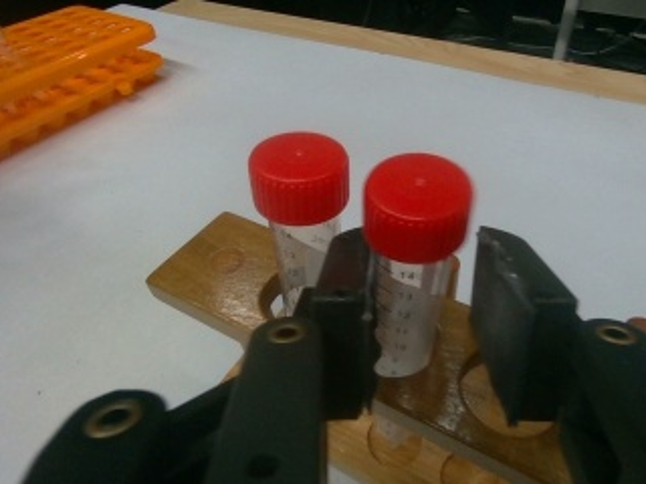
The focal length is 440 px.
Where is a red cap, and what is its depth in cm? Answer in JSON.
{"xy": [418, 194], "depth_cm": 6.9}
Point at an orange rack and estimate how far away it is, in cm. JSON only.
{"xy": [49, 67], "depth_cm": 33.2}
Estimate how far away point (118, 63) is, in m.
0.38
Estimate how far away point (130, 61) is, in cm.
39.1
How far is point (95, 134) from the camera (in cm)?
35.1
